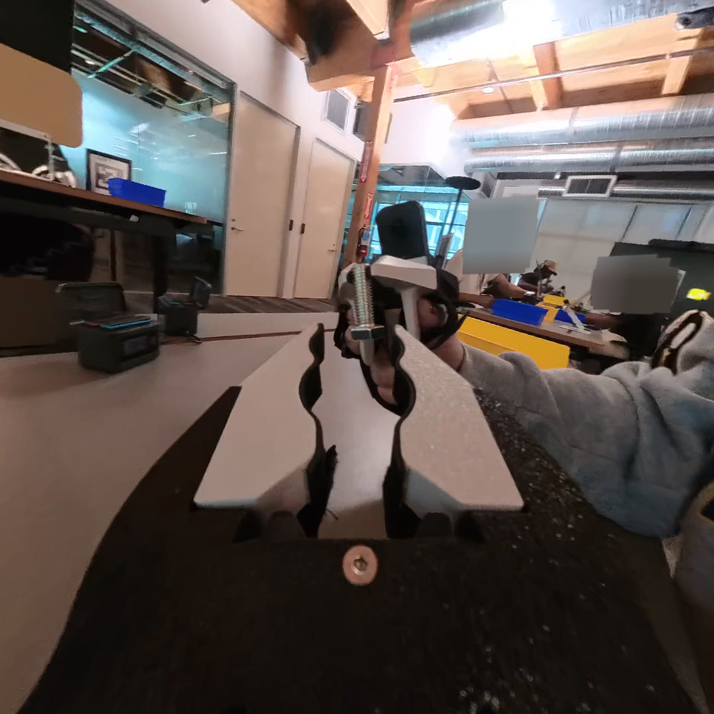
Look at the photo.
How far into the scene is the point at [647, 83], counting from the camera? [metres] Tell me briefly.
3.57 m.
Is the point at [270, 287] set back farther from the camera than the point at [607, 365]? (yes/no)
yes
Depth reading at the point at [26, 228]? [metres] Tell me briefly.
Roughly 1.18 m from the viewpoint.
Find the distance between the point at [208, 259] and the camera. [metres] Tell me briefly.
Roughly 3.92 m from the viewpoint.
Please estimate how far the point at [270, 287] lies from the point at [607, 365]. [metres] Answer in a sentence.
The distance is about 4.21 m.
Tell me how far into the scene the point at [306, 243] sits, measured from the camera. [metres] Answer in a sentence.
That's 4.89 m.
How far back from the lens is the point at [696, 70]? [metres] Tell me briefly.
Close to 3.25 m.
